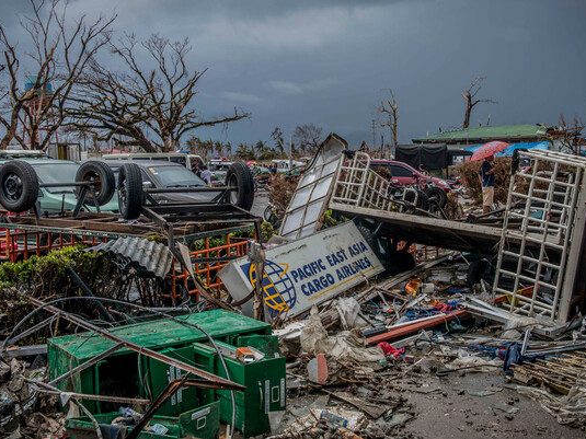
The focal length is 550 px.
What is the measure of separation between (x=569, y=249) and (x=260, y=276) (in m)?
4.29

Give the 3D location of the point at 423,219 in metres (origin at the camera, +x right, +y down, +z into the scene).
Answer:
(2.24, 0.00, 9.41)

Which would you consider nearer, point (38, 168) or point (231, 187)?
point (231, 187)

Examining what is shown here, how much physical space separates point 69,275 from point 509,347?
525 cm

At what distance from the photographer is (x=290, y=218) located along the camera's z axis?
1202 centimetres

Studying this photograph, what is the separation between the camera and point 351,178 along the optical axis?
448 inches

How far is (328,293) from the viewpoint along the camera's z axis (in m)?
8.78

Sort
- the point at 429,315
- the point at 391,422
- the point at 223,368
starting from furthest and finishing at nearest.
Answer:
the point at 429,315, the point at 391,422, the point at 223,368

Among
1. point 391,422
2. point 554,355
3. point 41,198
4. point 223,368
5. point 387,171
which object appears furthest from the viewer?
point 387,171

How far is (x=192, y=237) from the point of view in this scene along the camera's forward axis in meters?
7.16

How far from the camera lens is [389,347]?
6.65 meters

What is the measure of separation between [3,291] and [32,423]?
2.29 metres

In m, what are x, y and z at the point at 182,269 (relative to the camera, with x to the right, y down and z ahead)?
(-1.40, 0.64, 6.97)

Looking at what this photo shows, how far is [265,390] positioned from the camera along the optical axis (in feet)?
14.3

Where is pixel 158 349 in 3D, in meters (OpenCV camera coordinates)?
(-1.06, 1.03, 4.34)

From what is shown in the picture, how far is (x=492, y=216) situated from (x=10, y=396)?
1028cm

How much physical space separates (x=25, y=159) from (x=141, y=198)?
6.95 metres

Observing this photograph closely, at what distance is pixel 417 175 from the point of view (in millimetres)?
23021

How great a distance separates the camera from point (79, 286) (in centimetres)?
654

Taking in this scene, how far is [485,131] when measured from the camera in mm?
39941

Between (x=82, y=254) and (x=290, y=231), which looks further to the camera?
(x=290, y=231)

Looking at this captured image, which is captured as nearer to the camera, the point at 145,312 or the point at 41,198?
the point at 145,312

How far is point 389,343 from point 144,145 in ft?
75.5
